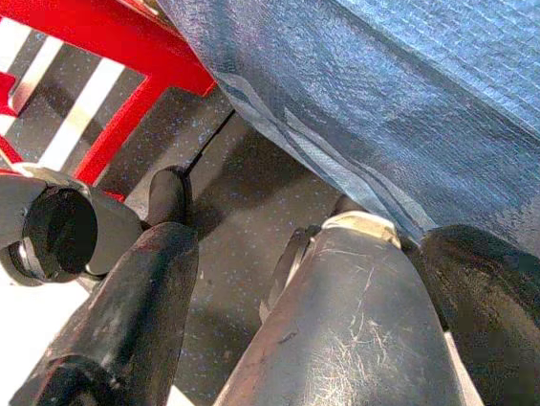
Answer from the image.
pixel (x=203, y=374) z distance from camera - 0.714 metres
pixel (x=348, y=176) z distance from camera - 0.323 metres
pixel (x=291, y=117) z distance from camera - 0.251 metres
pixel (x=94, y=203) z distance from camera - 0.388 metres
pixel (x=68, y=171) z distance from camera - 0.754 metres
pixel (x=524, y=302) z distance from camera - 0.069 metres
